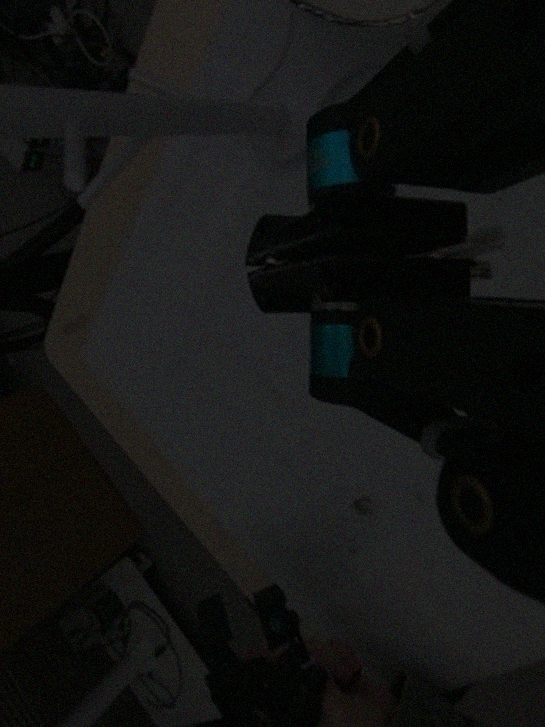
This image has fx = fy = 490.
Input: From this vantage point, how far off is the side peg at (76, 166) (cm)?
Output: About 18.0cm.
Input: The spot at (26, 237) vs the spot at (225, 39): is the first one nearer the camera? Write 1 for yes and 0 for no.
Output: 0
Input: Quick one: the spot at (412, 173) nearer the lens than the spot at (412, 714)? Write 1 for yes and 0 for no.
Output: 1
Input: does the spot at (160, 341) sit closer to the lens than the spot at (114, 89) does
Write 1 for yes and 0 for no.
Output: 1
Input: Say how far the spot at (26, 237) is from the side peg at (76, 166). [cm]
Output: It comes to 180.6cm.
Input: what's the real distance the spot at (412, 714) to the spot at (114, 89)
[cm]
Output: Somewhere around 137.0cm.
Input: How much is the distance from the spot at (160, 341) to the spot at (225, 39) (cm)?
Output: roughly 28.8cm
